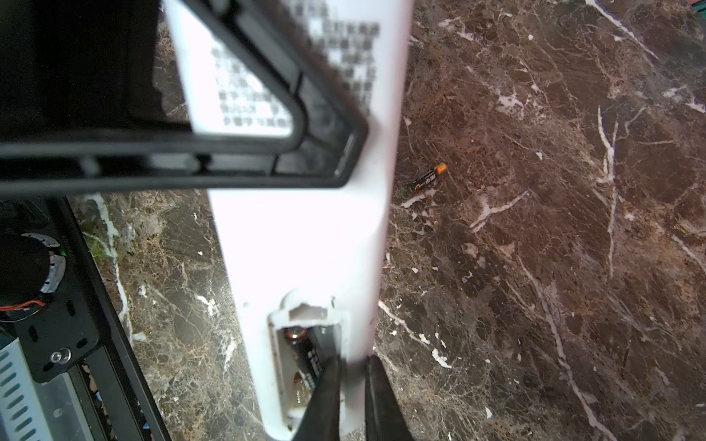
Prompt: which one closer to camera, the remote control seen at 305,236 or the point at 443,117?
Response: The remote control seen at 305,236.

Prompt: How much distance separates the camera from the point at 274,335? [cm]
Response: Around 8.1 cm.

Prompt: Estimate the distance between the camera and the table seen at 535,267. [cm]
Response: The depth is 24.3 cm.

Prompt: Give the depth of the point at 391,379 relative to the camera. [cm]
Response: 23.2 cm, roughly.

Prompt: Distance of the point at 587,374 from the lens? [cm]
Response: Depth: 22.5 cm.

